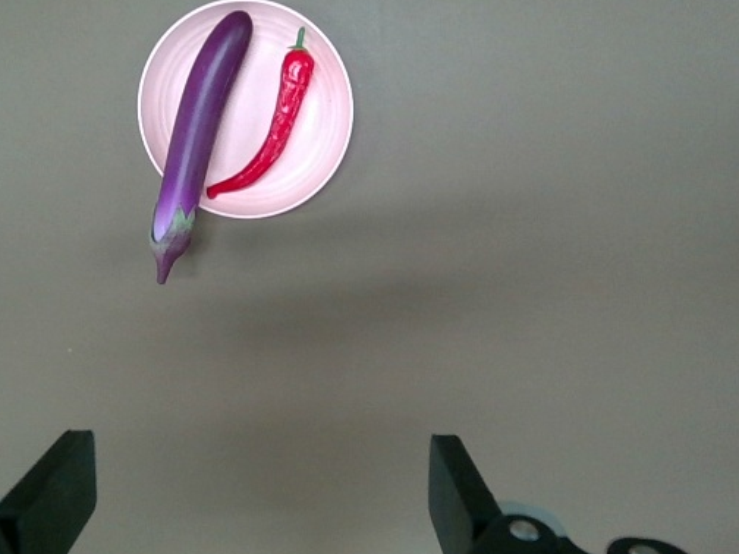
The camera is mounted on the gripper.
1. Does the pink plate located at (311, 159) appear on the left or right relative to the tool tip? Answer in a sentence.
To center on the pink plate, the arm must translate right.
2. Camera distance of the purple eggplant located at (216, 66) in mm? Answer in a sentence.
Measured from the camera, the purple eggplant is 493 millimeters away.
3. What is the full left/right, up/down, forward/back move of the jaws toward the red chili pepper in mm? Answer in a sentence.
For the tool tip to get to the red chili pepper, move it 7 millimeters to the right, 182 millimeters up and 363 millimeters forward.
4. To grab the purple eggplant, do I steer left or right? Answer in a sentence.
From the hand's current position, the purple eggplant is to the left.
5. Do the fingers need to come up or go down in the wrist cam's view to aim at the purple eggplant? Answer in a sentence.
Judging by the wrist camera, the tool tip reaches alignment with the purple eggplant by moving up.
